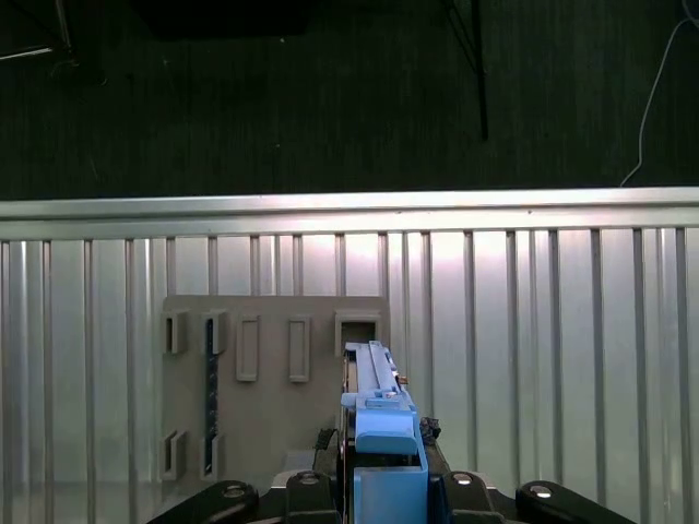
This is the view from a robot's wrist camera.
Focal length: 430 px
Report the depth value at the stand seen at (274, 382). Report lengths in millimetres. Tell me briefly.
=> Estimated at 389 mm.
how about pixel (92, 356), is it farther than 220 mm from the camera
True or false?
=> True
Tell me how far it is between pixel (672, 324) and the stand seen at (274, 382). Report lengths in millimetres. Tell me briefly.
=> Just about 371 mm.
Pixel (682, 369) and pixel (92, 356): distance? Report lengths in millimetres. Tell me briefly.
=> Around 550 mm, point to point.
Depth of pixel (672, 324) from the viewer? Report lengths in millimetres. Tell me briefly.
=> 398 mm, roughly.
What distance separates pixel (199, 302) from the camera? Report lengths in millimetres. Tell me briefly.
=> 393 mm.
